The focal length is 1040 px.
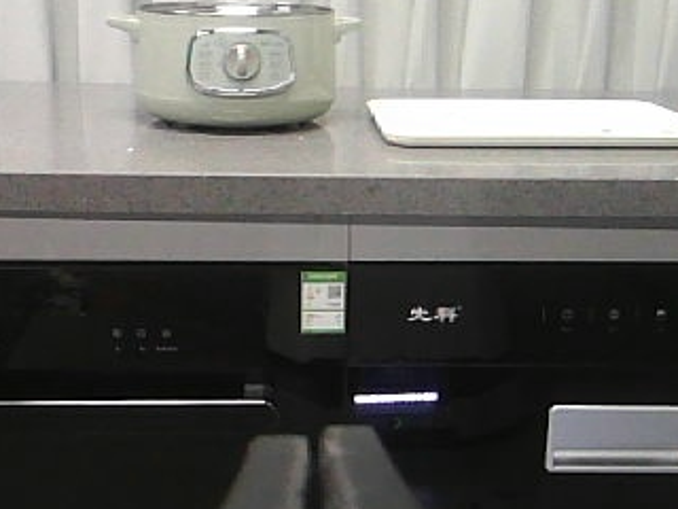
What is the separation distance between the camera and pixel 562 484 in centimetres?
112.6

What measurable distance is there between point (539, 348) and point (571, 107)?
0.442 m

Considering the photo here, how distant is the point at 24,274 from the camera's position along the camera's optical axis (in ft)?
3.341

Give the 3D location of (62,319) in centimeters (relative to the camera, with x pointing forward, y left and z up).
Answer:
(103.4, 27.4, -6.4)

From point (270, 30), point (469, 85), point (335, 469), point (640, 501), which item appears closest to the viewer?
point (335, 469)

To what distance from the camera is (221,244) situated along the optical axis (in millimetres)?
1023

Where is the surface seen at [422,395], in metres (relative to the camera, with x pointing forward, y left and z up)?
(1.088, -0.086, -0.145)

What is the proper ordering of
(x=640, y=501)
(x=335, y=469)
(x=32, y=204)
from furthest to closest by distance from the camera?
(x=640, y=501) > (x=32, y=204) > (x=335, y=469)

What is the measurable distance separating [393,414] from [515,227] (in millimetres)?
233

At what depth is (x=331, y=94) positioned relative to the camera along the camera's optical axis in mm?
1256

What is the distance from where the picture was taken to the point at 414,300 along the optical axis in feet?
3.465

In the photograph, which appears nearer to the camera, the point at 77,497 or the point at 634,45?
the point at 77,497

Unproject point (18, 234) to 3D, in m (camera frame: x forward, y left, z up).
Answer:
(1.005, 0.309, 0.019)

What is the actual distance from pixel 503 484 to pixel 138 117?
2.009 feet

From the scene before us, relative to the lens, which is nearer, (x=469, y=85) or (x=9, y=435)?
(x=9, y=435)

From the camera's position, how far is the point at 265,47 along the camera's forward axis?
115.4cm

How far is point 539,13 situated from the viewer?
1.608 metres

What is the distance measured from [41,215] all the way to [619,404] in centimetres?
58.9

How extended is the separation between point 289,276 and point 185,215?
0.120 metres

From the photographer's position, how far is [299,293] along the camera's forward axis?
104.6 centimetres

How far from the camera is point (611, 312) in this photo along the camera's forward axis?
101.0 cm

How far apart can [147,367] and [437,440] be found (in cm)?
31.0
